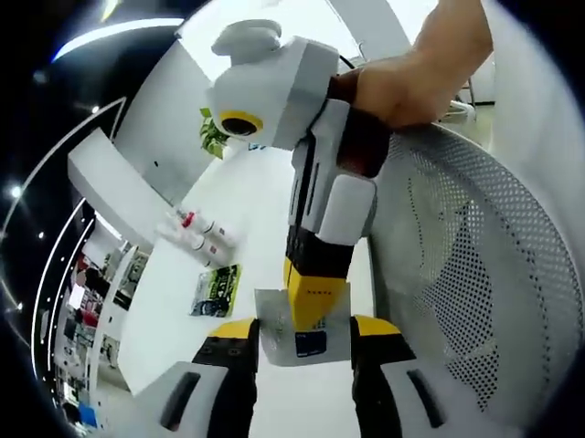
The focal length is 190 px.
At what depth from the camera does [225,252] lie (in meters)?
0.400

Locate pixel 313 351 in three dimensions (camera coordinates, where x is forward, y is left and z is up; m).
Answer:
(0.098, -0.007, -0.071)

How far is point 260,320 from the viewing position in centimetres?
10.7

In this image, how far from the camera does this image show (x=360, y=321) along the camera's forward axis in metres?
0.096

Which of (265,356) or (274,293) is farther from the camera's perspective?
(265,356)

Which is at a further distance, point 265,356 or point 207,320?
point 207,320

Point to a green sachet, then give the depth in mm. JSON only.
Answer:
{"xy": [216, 290], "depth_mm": 362}

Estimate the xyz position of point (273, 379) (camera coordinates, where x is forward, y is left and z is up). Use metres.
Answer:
(0.197, 0.036, -0.194)

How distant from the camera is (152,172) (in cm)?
256.2

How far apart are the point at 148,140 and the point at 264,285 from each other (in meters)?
3.411

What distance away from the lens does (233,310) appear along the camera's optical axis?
1.013 feet

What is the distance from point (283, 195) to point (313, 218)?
0.393m

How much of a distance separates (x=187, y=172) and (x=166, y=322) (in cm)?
294.9

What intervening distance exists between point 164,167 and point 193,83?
59.67 inches

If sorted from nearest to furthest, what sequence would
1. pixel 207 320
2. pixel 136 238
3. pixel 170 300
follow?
pixel 207 320 < pixel 170 300 < pixel 136 238

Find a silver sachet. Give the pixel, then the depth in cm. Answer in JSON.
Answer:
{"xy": [307, 345], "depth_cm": 9.8}

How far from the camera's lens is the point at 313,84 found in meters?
0.066

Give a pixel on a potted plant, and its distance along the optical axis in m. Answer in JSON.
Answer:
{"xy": [212, 137], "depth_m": 0.921}

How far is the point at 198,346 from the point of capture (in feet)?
0.957

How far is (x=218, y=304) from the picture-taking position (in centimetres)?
33.3
